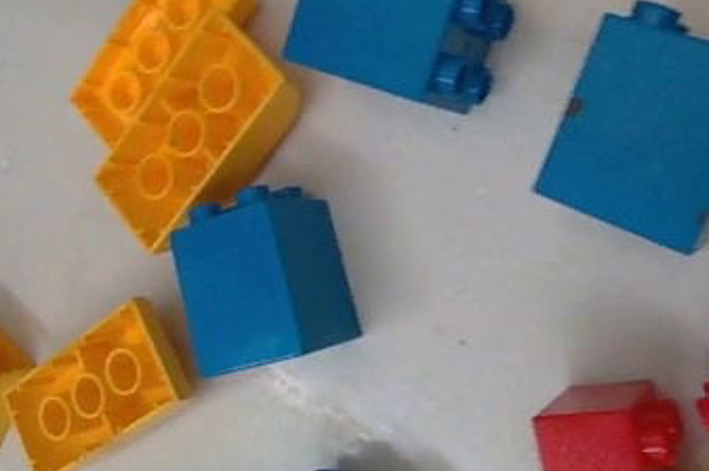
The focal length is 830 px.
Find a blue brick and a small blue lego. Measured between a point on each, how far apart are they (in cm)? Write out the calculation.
Blue brick: pixel (663, 101), depth ≈ 15.4 cm
Small blue lego: pixel (261, 278), depth ≈ 20.0 cm
Gap across the image ≈ 8.6 cm
Depth gap = 20.0 − 15.4 = 4.6 cm
Total distance = √(gap across the image² + depth gap²) = √(8.6² + 4.6²) = 9.8 cm
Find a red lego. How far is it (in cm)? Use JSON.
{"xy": [609, 438], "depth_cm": 15.7}
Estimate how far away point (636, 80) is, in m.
0.16
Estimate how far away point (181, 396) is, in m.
0.23
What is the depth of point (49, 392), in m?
0.25
